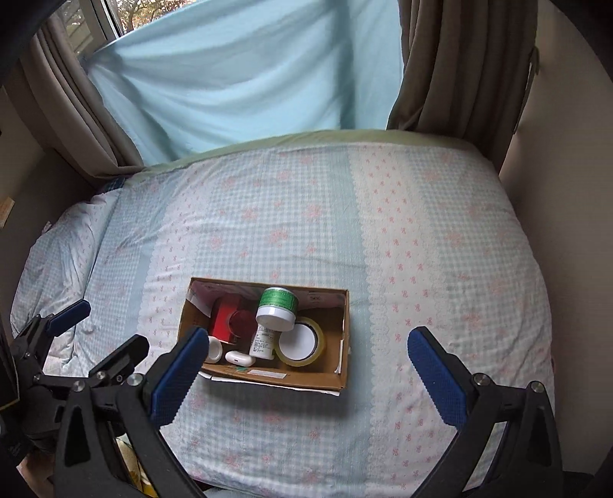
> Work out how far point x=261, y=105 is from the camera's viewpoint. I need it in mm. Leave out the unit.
804
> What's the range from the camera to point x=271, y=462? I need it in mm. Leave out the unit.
344
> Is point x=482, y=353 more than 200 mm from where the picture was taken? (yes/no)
yes
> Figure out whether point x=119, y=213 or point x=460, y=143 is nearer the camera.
point x=460, y=143
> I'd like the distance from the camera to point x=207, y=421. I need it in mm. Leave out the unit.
394
